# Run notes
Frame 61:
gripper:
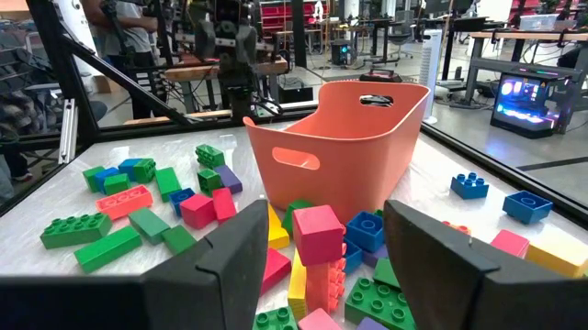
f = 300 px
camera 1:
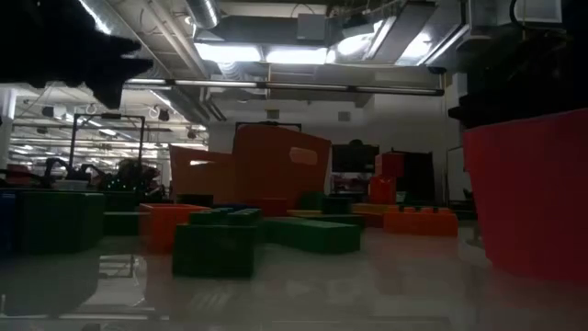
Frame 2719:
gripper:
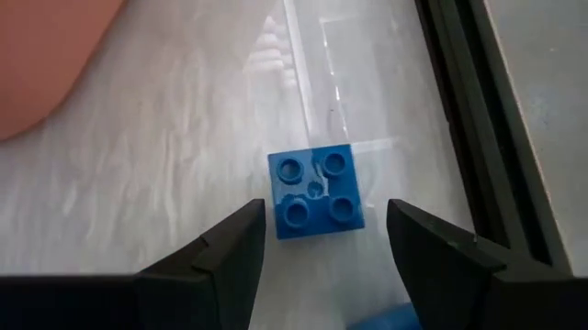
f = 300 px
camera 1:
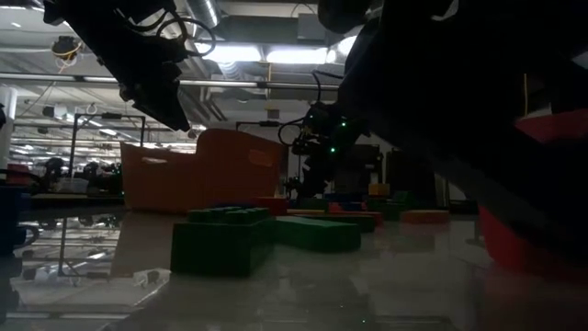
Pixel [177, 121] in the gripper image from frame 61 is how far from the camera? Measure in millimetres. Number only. 740
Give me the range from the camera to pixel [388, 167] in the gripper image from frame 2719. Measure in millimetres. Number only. 130
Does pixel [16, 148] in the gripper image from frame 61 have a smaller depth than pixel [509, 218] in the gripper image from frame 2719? No.
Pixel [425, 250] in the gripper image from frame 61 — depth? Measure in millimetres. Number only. 77
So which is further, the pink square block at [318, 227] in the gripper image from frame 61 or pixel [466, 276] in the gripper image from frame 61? pink square block at [318, 227] in the gripper image from frame 61
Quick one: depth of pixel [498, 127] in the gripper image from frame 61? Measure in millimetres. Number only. 3128
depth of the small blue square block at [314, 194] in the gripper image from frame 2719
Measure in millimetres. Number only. 107
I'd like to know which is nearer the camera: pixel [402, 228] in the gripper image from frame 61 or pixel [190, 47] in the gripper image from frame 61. pixel [402, 228] in the gripper image from frame 61
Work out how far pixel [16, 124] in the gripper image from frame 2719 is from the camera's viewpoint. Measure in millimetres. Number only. 129
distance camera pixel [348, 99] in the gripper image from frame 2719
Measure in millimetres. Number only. 137
